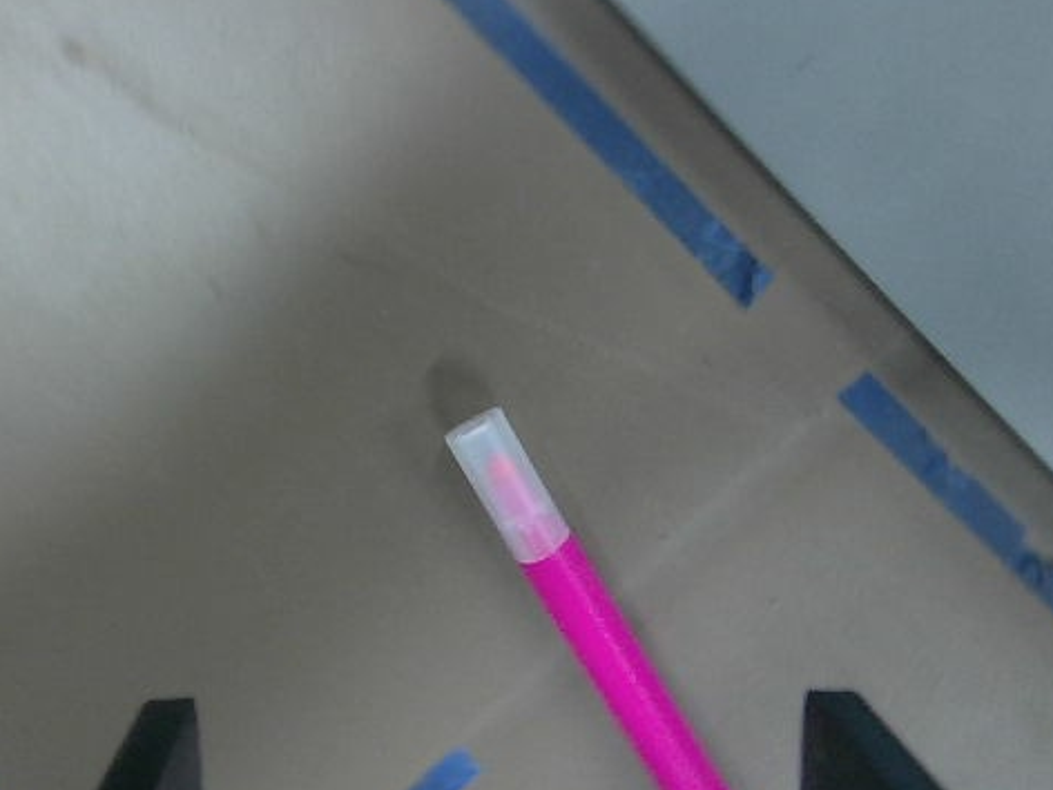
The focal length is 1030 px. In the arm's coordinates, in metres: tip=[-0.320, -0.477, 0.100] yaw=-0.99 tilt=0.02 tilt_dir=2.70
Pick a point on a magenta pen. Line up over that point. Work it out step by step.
Magenta pen: at (485, 445)
Where the gripper would land: (475, 526)
Gap right in the picture: about 0.003 m
Gap up in the picture: about 0.022 m
Picture right, in the arm's axes = (cos(yaw), sin(yaw)) = (cos(-0.99), sin(-0.99)) = (0.549, -0.836)
Picture up, in the arm's axes = (-sin(yaw), cos(yaw)) = (0.836, 0.549)
Move = gap right * picture right + gap up * picture up = 0.003 * (0.549, -0.836) + 0.022 * (0.836, 0.549) = (0.020, 0.010) m
New position = tip + move = (-0.320, -0.477) + (0.020, 0.010) = (-0.300, -0.467) m
Length of the move = sqrt(0.020^2 + 0.010^2) = 0.022 m
Already lined up (within 0.02 m)? 0.022 >= 0.02, so no
